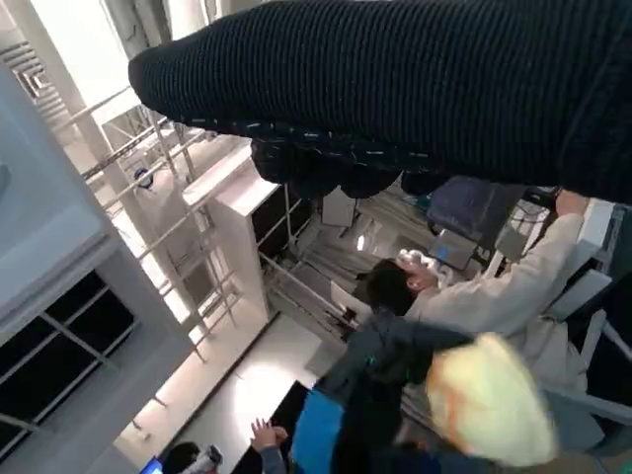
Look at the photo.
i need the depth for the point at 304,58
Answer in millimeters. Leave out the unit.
67
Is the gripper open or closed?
Can't tell from this view
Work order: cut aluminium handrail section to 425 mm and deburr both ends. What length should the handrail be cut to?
425 mm
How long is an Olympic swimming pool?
50 metres
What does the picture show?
A tilted view of a bright indoor space with white railings and several people, with a large black ribbed object across the top.
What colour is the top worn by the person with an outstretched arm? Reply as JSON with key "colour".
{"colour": "off-white"}
